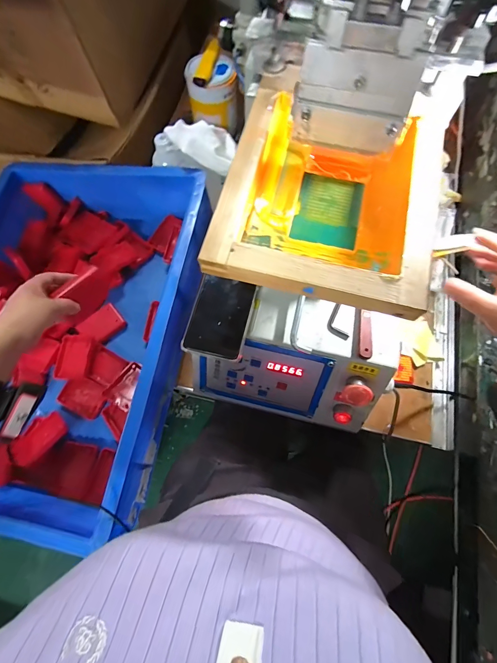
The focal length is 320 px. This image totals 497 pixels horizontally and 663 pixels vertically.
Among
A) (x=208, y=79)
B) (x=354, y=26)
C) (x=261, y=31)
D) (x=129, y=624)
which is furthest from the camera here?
(x=208, y=79)

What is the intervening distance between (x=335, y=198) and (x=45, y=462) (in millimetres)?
567

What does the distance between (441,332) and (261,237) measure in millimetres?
481

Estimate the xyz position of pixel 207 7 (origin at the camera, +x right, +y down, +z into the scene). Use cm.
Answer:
(-9.9, -77.7, 77.1)

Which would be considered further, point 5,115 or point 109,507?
point 5,115

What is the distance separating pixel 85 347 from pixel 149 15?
70.8 cm

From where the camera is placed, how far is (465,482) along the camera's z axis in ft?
1.55

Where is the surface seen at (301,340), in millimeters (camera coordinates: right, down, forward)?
(70, 11, 425)

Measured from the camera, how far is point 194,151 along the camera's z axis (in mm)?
556

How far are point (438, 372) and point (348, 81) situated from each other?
0.51 m

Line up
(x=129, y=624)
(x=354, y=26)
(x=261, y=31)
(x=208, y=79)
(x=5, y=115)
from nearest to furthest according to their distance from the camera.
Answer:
1. (x=129, y=624)
2. (x=354, y=26)
3. (x=261, y=31)
4. (x=208, y=79)
5. (x=5, y=115)

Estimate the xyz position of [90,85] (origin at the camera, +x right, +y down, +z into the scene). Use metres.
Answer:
(-0.305, -0.475, 0.620)

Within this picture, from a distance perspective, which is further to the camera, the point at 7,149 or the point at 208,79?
the point at 7,149

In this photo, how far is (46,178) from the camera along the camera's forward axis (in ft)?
2.12

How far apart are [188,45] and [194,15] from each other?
0.202 feet

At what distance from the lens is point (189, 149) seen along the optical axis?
0.55 meters

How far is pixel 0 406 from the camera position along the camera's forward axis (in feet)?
1.18

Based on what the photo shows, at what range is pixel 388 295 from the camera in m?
0.27

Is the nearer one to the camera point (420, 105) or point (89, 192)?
point (420, 105)

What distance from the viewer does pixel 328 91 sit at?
29.1 cm

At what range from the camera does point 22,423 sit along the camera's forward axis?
36.9 centimetres

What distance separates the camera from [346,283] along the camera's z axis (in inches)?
10.93

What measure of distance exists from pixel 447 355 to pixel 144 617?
60.6 cm
